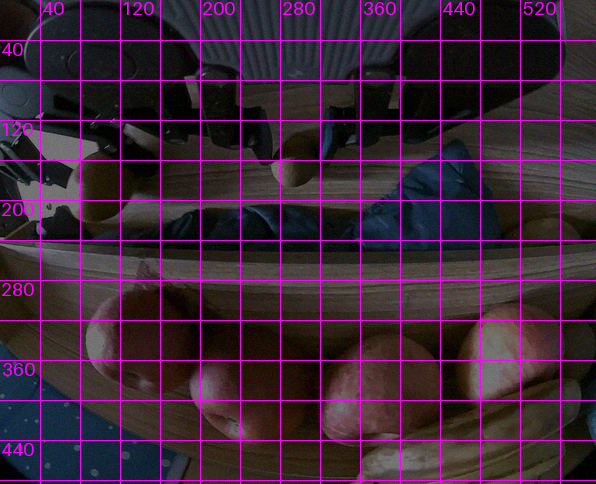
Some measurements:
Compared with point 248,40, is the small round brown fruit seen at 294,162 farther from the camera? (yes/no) Yes
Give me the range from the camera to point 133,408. 147mm
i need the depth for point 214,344 129mm
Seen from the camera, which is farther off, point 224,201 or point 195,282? Point 224,201
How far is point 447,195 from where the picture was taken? 142mm
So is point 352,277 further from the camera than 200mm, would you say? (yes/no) No
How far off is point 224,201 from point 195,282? 70mm
